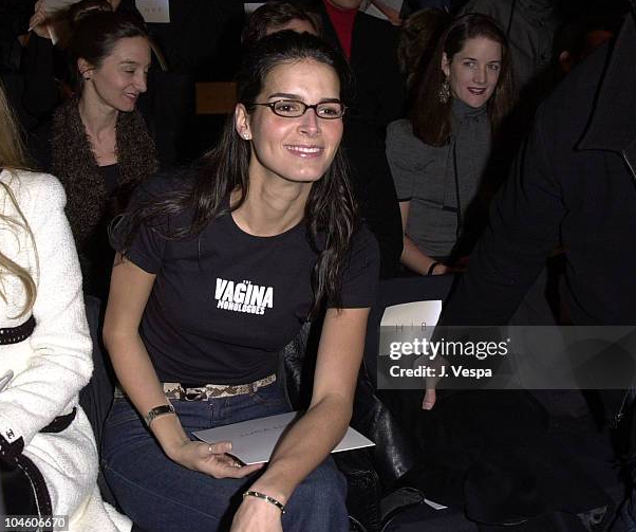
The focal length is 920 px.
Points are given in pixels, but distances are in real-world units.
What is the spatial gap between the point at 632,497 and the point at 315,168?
92 cm

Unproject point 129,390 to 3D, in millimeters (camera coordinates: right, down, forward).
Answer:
(-416, 275, 2018)

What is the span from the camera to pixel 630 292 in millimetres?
1783

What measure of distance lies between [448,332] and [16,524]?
1138 millimetres

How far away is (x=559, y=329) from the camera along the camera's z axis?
2.43 meters

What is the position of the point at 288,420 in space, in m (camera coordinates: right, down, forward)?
(-0.07, 0.35, 2.06)

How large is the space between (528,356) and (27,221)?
141cm

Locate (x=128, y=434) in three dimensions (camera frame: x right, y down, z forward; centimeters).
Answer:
(-42, 37, 204)

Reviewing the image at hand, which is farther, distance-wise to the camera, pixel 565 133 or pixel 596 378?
pixel 596 378

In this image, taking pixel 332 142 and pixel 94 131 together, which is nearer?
pixel 332 142

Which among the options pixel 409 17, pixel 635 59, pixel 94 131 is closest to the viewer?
pixel 635 59

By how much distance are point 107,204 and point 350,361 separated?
60.3 inches

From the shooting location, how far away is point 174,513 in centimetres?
190

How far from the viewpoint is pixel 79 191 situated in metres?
3.24

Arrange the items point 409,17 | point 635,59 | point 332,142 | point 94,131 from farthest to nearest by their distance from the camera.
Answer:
1. point 409,17
2. point 94,131
3. point 332,142
4. point 635,59

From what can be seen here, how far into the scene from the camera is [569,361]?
7.76ft

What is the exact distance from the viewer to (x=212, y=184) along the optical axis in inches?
82.8

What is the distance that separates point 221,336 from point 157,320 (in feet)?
0.56

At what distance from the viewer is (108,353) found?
2133 millimetres

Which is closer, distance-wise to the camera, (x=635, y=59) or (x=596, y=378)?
(x=635, y=59)

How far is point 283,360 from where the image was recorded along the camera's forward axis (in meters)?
2.29

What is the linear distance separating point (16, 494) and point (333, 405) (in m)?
0.69

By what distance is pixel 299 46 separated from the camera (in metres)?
2.06
